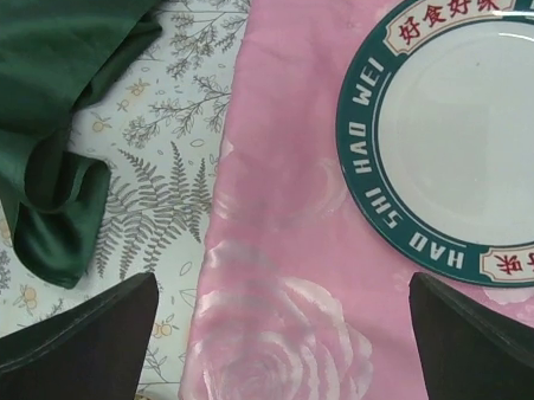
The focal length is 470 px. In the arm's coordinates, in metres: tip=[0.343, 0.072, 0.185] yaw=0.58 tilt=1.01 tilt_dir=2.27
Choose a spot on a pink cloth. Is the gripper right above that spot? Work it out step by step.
Pink cloth: at (302, 375)
Going straight down, the gripper lands at: (330, 284)
Error right in the image ≈ -0.018 m
Error up in the image ≈ -0.058 m
Image right, in the arm's axes = (cos(yaw), sin(yaw)) = (cos(0.58), sin(0.58)) = (0.836, 0.548)
Image up, in the arm's axes = (-sin(yaw), cos(yaw)) = (-0.548, 0.836)
Move = error right · image right + error up · image up = -0.018 · (0.836, 0.548) + (-0.058) · (-0.548, 0.836) = (0.017, -0.058) m
Target = tip + move = (0.343, 0.072) + (0.017, -0.058) = (0.360, 0.014) m
Length of the move = √(0.017² + (-0.058)²) = 0.060 m
Lined up (within 0.02 m)? 0.060 ≥ 0.02, so no
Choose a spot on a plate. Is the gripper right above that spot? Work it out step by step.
Plate: at (500, 123)
Going straight down, the gripper lands at: (330, 284)
Error right in the image ≈ 0.110 m
Error up in the image ≈ 0.102 m
Image right, in the arm's axes = (cos(yaw), sin(yaw)) = (cos(0.58), sin(0.58)) = (0.836, 0.548)
Image up, in the arm's axes = (-sin(yaw), cos(yaw)) = (-0.548, 0.836)
Move = error right · image right + error up · image up = 0.110 · (0.836, 0.548) + 0.102 · (-0.548, 0.836) = (0.036, 0.146) m
Target = tip + move = (0.343, 0.072) + (0.036, 0.146) = (0.379, 0.218) m
Length of the move = √(0.036² + 0.146²) = 0.150 m
Lined up (within 0.02 m)? 0.150 ≥ 0.02, so no
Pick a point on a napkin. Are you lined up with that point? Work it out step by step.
Napkin: at (39, 23)
Going straight down, the gripper lands at: (330, 284)
Error right in the image ≈ -0.198 m
Error up in the image ≈ 0.181 m
Image right, in the arm's axes = (cos(yaw), sin(yaw)) = (cos(0.58), sin(0.58)) = (0.836, 0.548)
Image up, in the arm's axes = (-sin(yaw), cos(yaw)) = (-0.548, 0.836)
Move = error right · image right + error up · image up = -0.198 · (0.836, 0.548) + 0.181 · (-0.548, 0.836) = (-0.265, 0.043) m
Target = tip + move = (0.343, 0.072) + (-0.265, 0.043) = (0.078, 0.115) m
Length of the move = √((-0.265)² + 0.043²) = 0.268 m
Lined up (within 0.02 m)? 0.268 ≥ 0.02, so no
